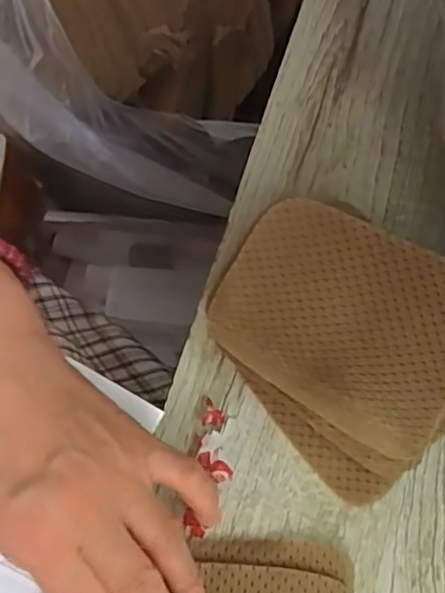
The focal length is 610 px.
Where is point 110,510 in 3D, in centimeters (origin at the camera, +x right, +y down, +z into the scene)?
(-4.3, 8.3, 23.2)

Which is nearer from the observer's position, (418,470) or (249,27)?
(418,470)

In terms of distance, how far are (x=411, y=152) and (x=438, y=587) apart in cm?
23.9

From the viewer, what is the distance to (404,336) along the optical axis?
0.291 metres

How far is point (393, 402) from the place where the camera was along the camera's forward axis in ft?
0.926

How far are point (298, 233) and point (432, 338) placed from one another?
0.267 ft

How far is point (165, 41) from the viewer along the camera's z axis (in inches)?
23.19

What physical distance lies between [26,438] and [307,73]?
0.893 ft

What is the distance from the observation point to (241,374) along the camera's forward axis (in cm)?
31.8

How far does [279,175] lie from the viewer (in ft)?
1.176

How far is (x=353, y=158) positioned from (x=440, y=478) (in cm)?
18.6

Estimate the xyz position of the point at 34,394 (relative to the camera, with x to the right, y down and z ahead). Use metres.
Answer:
(-0.073, 0.039, 0.239)

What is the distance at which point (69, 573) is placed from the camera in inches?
9.04

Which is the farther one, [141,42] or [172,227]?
[172,227]

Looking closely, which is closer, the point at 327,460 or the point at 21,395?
the point at 21,395

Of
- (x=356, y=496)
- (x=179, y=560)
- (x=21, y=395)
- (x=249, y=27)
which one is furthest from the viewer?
(x=249, y=27)

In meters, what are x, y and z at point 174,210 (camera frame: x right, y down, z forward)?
(-0.062, -0.111, 0.817)

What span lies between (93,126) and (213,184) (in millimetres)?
122

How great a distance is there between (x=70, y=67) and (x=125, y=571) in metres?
0.453

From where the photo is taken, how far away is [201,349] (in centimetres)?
32.4

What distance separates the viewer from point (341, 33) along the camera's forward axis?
0.390 m

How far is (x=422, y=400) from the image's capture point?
28.2 centimetres

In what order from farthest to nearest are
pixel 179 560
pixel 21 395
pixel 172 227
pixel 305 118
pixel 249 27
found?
pixel 172 227
pixel 249 27
pixel 305 118
pixel 179 560
pixel 21 395
